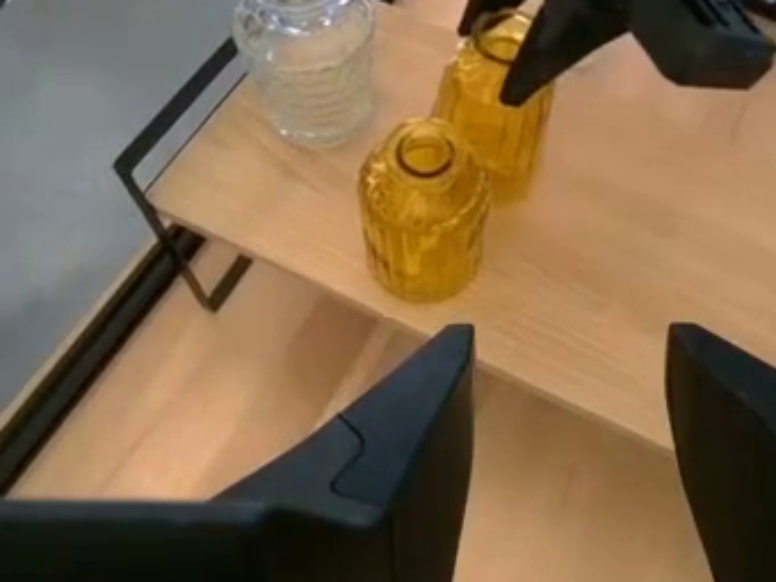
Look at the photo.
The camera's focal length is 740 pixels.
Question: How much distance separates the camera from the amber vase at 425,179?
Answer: 32.3 centimetres

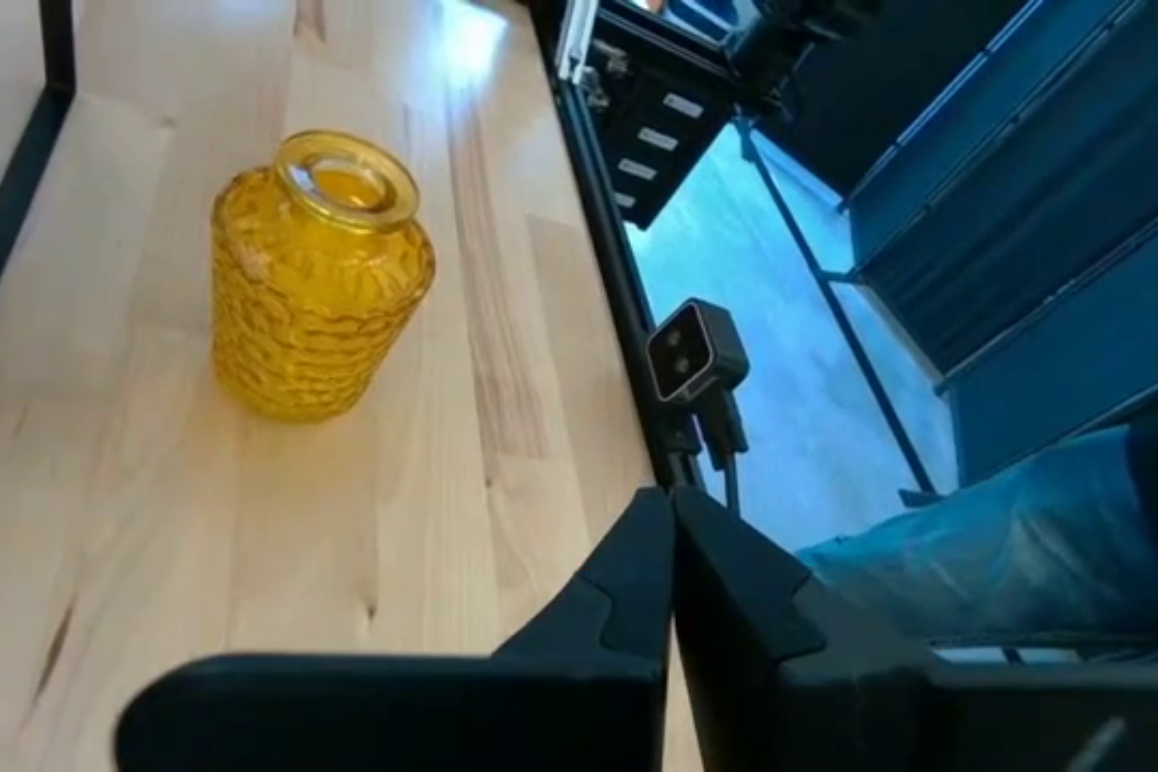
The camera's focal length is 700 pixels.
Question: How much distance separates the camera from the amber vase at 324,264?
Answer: 22.4 centimetres

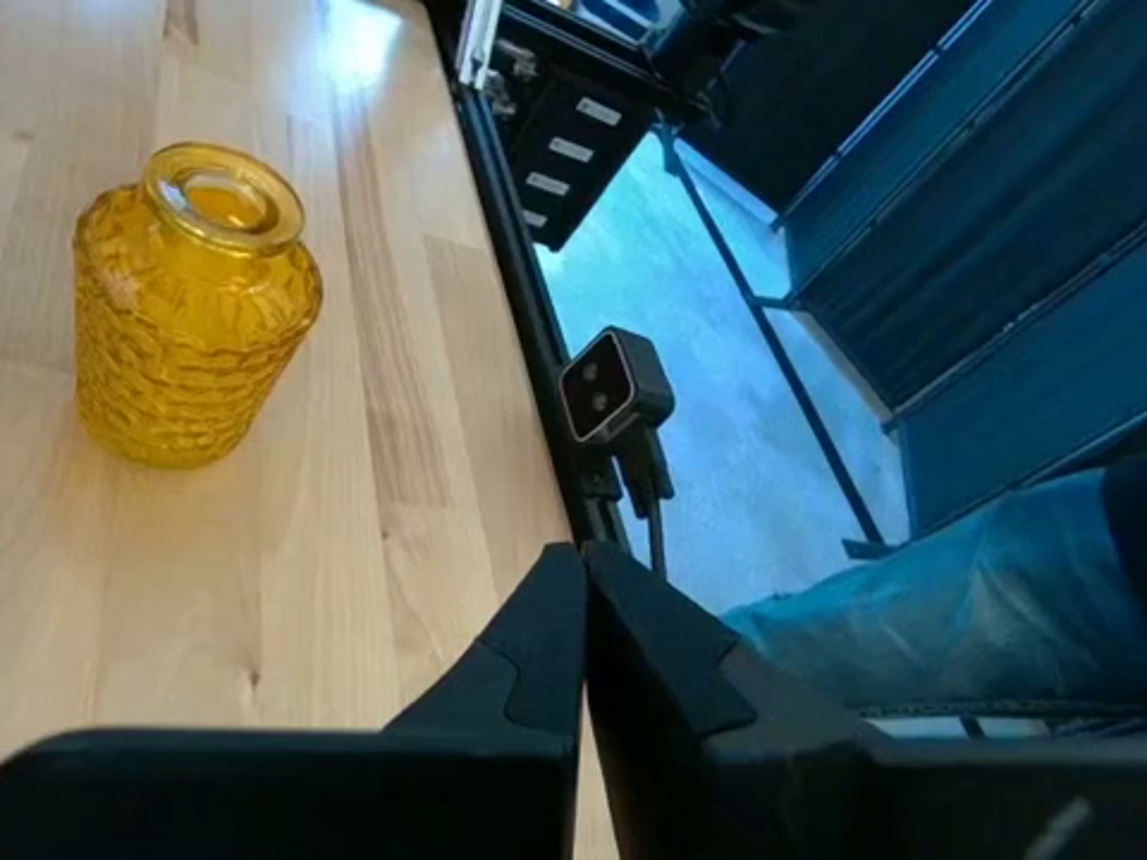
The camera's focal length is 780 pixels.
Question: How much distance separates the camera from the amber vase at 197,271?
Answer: 22.2 centimetres

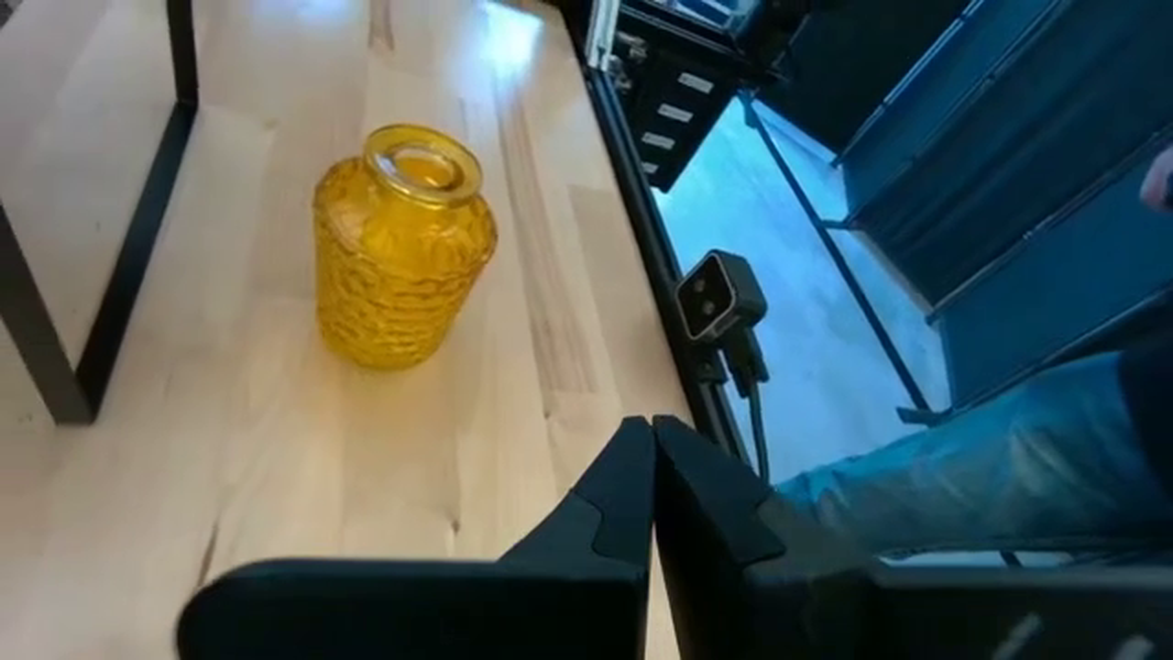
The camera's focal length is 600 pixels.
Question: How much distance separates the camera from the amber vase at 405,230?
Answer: 22.8 centimetres

